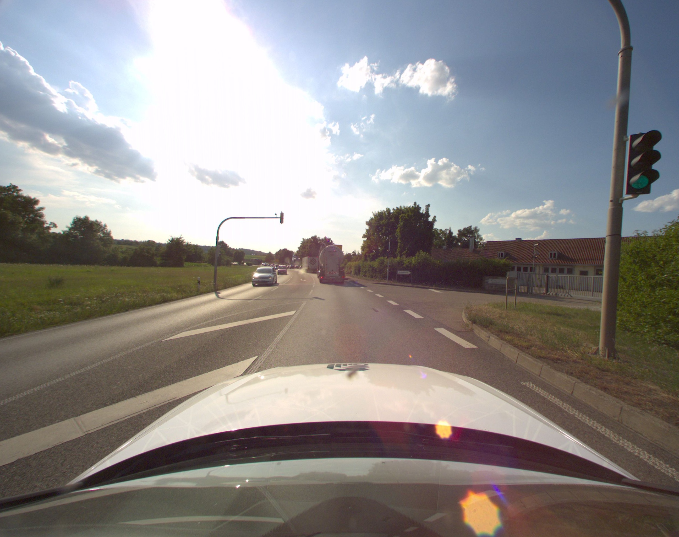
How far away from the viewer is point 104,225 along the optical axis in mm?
55774

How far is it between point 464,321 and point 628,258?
3.86 m

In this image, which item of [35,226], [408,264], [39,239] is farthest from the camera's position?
[39,239]

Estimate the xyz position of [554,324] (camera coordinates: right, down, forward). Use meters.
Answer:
(4.79, 1.30, 5.79)

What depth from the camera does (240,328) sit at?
6577 mm

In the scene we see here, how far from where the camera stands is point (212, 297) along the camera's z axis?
45.4 ft

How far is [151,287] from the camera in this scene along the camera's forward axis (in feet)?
46.0

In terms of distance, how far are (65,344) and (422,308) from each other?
9.92 metres

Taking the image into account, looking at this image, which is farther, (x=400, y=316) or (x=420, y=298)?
(x=420, y=298)

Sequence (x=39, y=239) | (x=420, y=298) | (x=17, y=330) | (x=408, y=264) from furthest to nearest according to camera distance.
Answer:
(x=39, y=239)
(x=408, y=264)
(x=420, y=298)
(x=17, y=330)

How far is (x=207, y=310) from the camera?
958 cm

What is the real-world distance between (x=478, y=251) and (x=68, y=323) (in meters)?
64.8

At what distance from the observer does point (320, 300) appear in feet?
40.3

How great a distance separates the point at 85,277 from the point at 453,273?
28533 millimetres

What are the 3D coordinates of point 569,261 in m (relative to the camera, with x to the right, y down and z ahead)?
(36.90, -0.88, 41.54)

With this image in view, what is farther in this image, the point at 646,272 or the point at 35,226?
the point at 35,226

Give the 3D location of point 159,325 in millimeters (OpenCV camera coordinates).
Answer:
(-5244, 1625, 7218)

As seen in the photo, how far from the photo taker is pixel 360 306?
33.4 ft

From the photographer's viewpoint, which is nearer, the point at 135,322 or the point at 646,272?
the point at 646,272

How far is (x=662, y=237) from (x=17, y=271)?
29.2 m

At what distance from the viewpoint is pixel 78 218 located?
48.4 m

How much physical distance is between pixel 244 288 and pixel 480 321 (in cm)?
1744

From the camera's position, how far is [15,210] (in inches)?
1655
